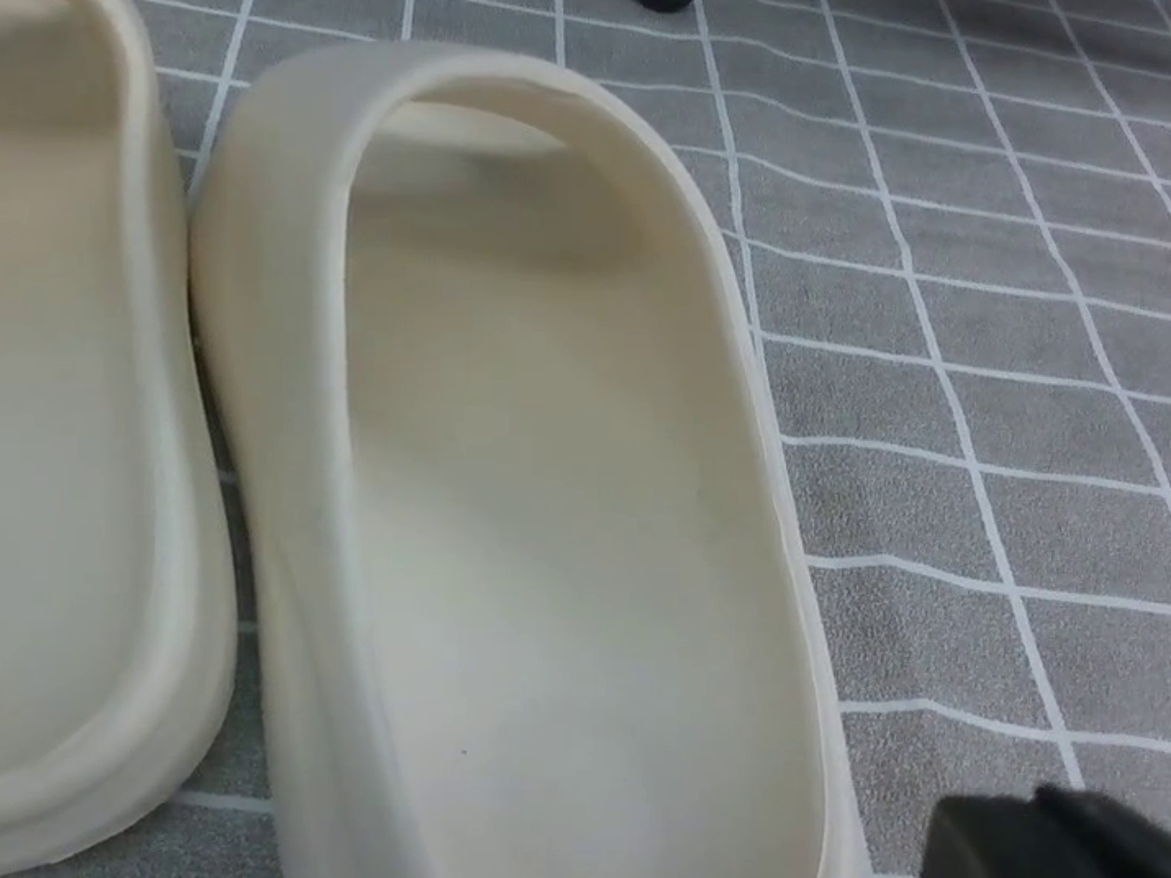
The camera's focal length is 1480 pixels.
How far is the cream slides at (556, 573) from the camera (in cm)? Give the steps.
Physical size ≈ 9.3 cm
Opposite edges: (261, 619), (798, 536)
Size in the image = √((798 - 261)² + (619 - 536)²) = 543 px
Distance = focal length · physical size / size in the image = 1480 · 9.3 / 543 = 25.3 cm
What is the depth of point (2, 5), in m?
0.324
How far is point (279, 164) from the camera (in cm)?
27.1
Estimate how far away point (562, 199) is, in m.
0.306
